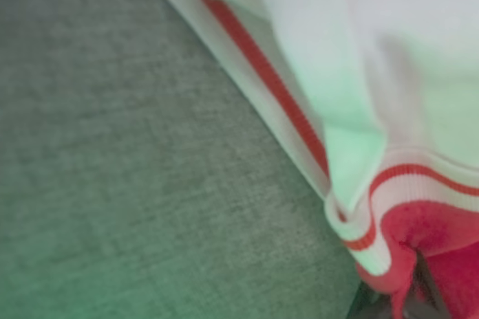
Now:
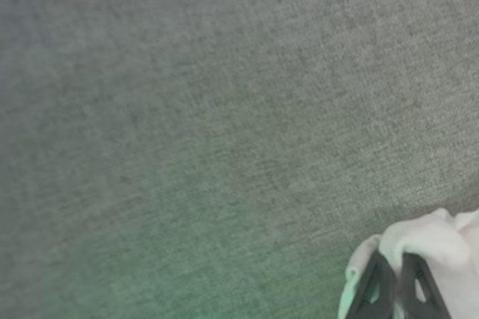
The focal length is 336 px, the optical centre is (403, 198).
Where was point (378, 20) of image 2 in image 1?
out of view
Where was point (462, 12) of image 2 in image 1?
out of view
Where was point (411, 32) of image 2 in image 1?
out of view
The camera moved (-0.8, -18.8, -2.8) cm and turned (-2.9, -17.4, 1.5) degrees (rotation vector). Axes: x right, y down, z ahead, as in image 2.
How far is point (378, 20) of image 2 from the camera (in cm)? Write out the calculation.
Match in image 1: out of view, so can't triangulate
Depth by eye ≈ 9.9 cm
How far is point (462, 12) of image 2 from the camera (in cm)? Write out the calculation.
Match in image 1: out of view, so can't triangulate
Depth by eye ≈ 10.5 cm
